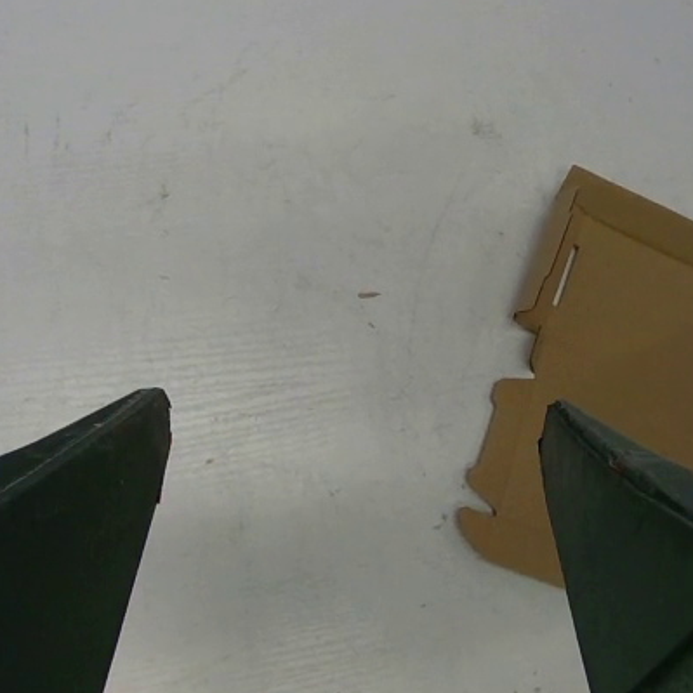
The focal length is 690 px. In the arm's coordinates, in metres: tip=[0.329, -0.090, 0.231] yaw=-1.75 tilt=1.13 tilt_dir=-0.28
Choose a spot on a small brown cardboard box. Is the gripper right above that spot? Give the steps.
Small brown cardboard box: pixel (669, 332)
Where the gripper would land: (280, 459)
Gap right in the image: about 0.232 m
Gap up in the image: about 0.081 m
Image right, in the arm's axes = (cos(yaw), sin(yaw)) = (cos(-1.75), sin(-1.75)) = (-0.178, -0.984)
Image up, in the arm's axes = (-sin(yaw), cos(yaw)) = (0.984, -0.178)
Move = gap right * image right + gap up * image up = 0.232 * (-0.178, -0.984) + 0.081 * (0.984, -0.178) = (0.038, -0.243) m
Goal = tip + move = (0.329, -0.090) + (0.038, -0.243) = (0.367, -0.333) m
Distance to move = sqrt(0.038^2 + (-0.243)^2) = 0.246 m
Lined up (within 0.02 m)? 0.246 >= 0.02, so no
